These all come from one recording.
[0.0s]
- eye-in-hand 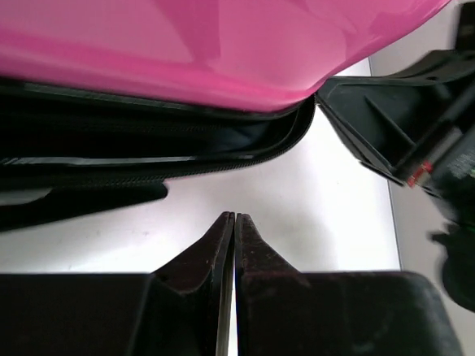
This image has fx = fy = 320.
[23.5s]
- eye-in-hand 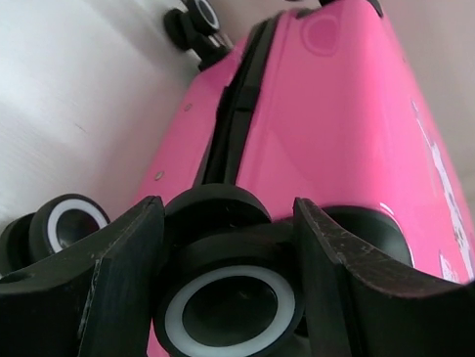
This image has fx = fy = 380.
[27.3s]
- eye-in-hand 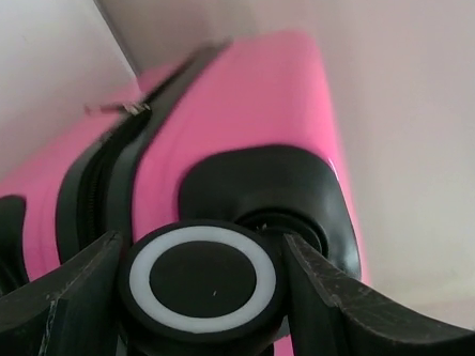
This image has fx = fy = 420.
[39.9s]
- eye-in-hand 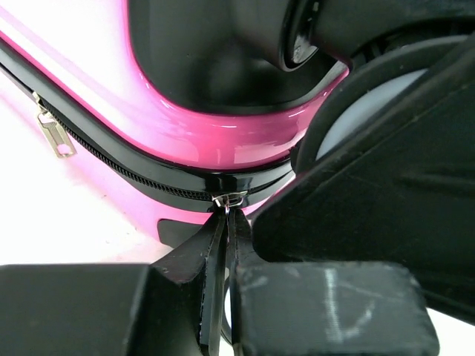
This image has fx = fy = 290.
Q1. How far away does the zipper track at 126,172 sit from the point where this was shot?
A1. 5.4 inches

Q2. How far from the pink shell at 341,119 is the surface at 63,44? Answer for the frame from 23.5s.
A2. 9.9 inches

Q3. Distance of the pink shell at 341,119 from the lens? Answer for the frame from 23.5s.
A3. 9.0 inches

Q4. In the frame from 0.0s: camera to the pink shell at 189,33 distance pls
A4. 3.1 inches

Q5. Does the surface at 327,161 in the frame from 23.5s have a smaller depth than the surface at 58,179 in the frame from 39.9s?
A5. Yes

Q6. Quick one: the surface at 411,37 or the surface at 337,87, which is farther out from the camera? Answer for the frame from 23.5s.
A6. The surface at 411,37

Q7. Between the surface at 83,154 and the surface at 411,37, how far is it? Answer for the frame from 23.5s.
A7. 19.8 inches

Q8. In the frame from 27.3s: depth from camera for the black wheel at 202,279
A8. 4.9 inches

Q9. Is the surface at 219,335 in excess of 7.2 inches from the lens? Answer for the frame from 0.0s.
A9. No

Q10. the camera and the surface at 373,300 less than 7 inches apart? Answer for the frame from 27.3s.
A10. Yes

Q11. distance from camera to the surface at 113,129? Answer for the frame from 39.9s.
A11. 4.9 inches

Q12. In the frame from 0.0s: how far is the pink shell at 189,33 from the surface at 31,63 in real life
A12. 1.4 inches

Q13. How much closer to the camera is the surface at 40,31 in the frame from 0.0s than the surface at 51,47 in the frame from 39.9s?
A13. 1.9 inches

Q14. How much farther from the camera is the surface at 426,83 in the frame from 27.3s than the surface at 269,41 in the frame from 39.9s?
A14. 19.8 inches

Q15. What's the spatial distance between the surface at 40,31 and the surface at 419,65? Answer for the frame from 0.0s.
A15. 9.6 inches

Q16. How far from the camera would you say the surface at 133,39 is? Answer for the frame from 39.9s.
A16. 3.6 inches

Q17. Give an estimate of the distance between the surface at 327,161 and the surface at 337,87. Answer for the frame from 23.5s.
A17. 2.8 inches

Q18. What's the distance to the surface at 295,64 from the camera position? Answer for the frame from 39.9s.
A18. 3.5 inches

